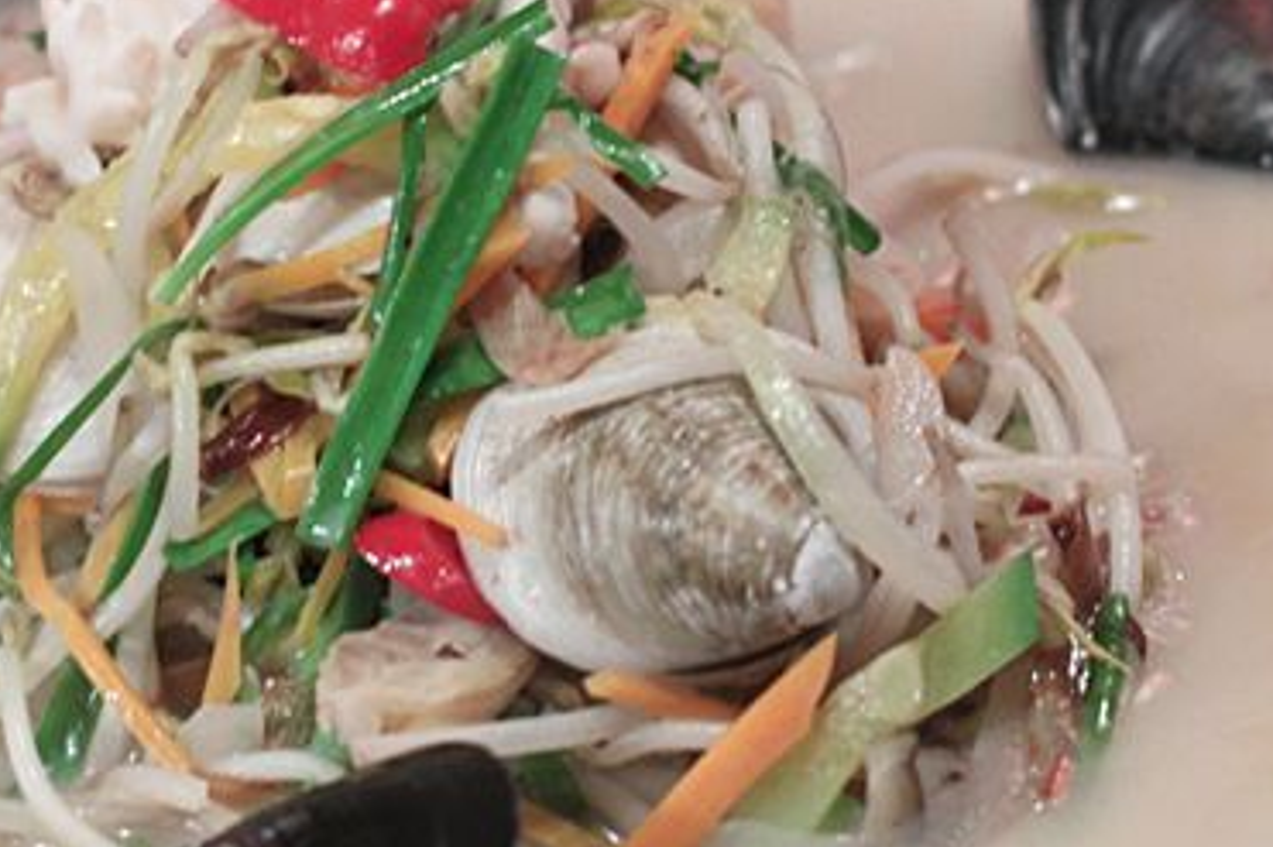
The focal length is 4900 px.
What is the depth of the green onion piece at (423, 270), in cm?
57.5
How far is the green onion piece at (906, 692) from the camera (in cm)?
56.2
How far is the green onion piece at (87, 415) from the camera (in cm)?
58.7
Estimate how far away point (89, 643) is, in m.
0.581
